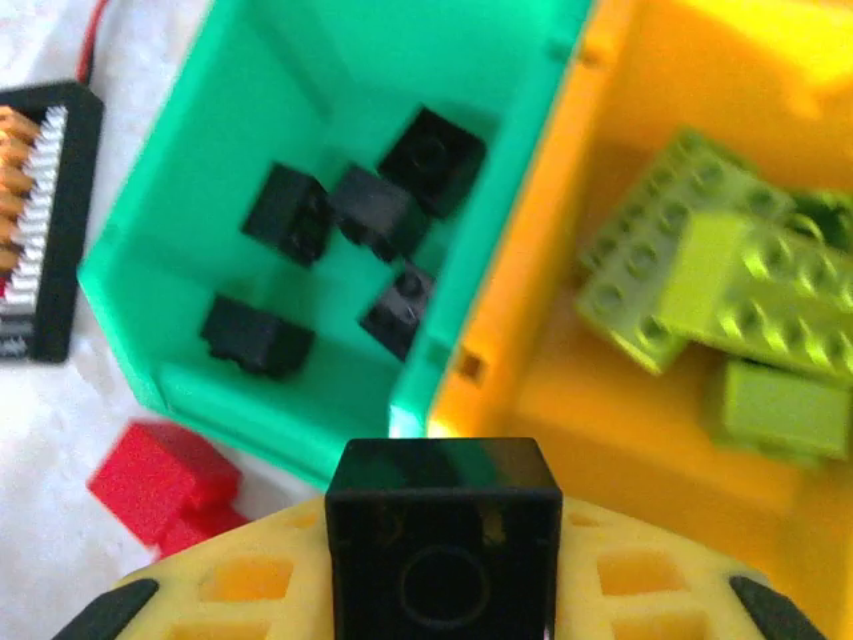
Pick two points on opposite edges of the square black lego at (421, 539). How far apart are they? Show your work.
Physical span ≈ 3.1 cm
Endpoints: (328, 539), (559, 539)
Span in pixels = 559 - 328 = 231 px
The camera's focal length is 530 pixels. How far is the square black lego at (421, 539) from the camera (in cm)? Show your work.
Distance = focal length * physical span / span in pixels = 530 * 3.1 / 231 = 7.1 cm
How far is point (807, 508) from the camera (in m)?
0.165
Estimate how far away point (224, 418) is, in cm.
18.6
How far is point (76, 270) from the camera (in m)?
0.257
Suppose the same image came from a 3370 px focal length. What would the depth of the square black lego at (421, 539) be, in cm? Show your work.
Distance = focal length * physical span / span in pixels = 3370 * 3.1 / 231 = 45.2 cm
